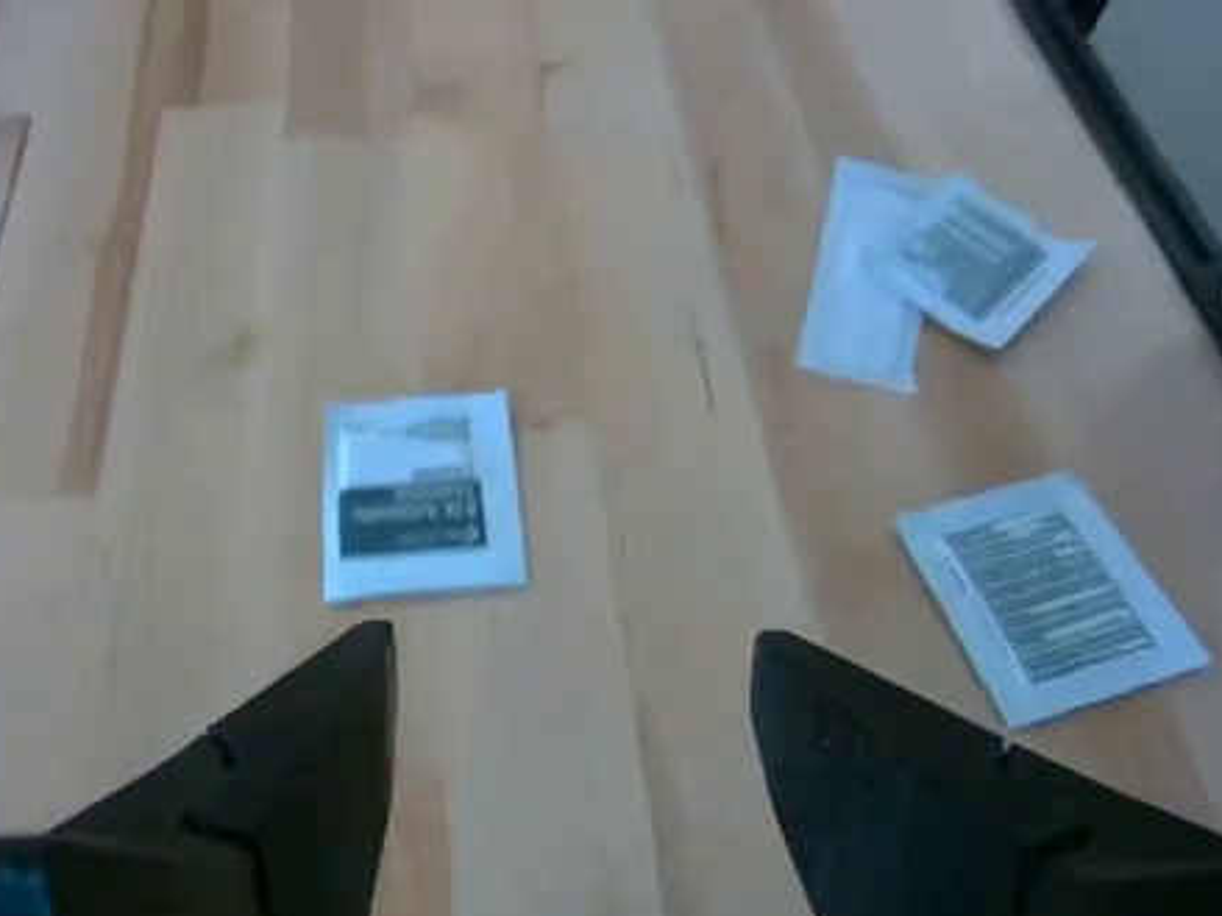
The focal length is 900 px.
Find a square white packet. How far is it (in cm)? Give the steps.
Location: (427, 496)
Edge pixels: (324, 505), (516, 489)
Size in the image = √((516 - 324)² + (505 - 489)²) = 193 px
Real size ≈ 4.9 cm
Depth = focal length × real size / size in the image = 900 × 4.9 / 193 = 22.8 cm
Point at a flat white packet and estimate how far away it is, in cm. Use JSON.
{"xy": [1050, 591], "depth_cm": 21.9}
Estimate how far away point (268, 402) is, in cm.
24.9
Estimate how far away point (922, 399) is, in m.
0.25
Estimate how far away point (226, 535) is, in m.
0.23
